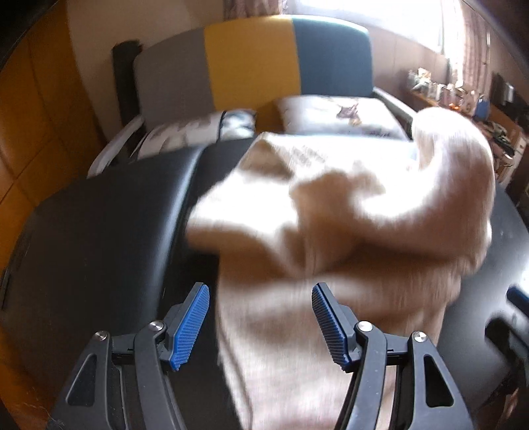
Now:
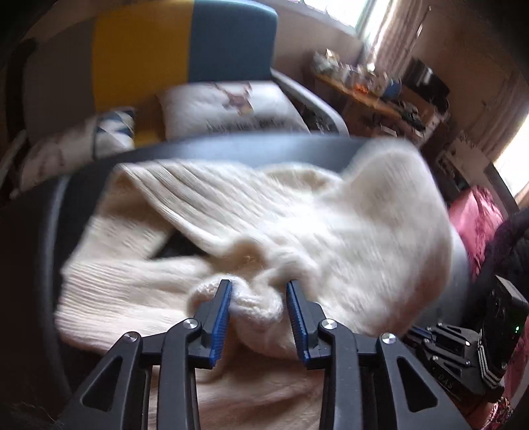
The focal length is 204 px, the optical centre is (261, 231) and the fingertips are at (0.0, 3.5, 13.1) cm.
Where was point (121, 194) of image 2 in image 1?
[260, 155]
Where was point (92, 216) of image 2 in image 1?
[234, 167]
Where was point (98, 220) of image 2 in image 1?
[239, 170]
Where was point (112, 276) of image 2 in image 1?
[246, 206]
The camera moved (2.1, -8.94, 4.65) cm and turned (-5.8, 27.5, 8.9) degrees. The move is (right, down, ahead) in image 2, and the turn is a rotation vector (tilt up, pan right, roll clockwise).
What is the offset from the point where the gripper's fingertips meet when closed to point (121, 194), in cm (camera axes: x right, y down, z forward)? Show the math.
Same point in image 1: (260, 155)
Lens distortion: large, but it mostly cancels out here
With the camera's turn undone = (260, 155) rotated by (5.8, -27.5, -8.9) degrees = (134, 126)
Parallax in y = 126 − 194 = -68 px
Pixels from centre = 126 − 231 = -105 px
Depth = (focal length × move down − pixels from centre × move ahead) ÷ parallax = (204 × (-8.94) − (-105) × 4.65) ÷ (-68) = (-1823.76 − (-488.25)) ÷ (-68) = -1335.51 ÷ (-68) = 19.6 cm
Right of the camera ≈ -16.5 cm
Down from the camera ≈ -4.3 cm
Offset = (right, down, depth) − fingertips = (-16.5, -4.3, 19.6) − (0.0, 3.5, 13.1) = (-16.5, -7.8, 6.5) cm
If I closed now, would that point be between the fingertips? no
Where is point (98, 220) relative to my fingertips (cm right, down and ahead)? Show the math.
Same point in image 1: (239, 170)
Lens distortion: large, but it mostly cancels out here
With the camera's turn undone = (239, 170) rotated by (5.8, -27.5, -8.9) degrees = (107, 145)
Parallax in y = 145 − 220 = -75 px
Pixels from centre = 145 − 231 = -86 px
Depth = (focal length × move down − pixels from centre × move ahead) ÷ parallax = (204 × (-8.94) − (-86) × 4.65) ÷ (-75) = (-1823.76 − (-399.9)) ÷ (-75) = -1423.86 ÷ (-75) = 19.0 cm
Right of the camera ≈ -19.8 cm
Down from the camera ≈ -1.4 cm
Offset = (right, down, depth) − fingertips = (-19.8, -1.4, 19.0) − (0.0, 3.5, 13.1) = (-19.8, -4.9, 5.9) cm
If I closed now, would that point be between the fingertips? no
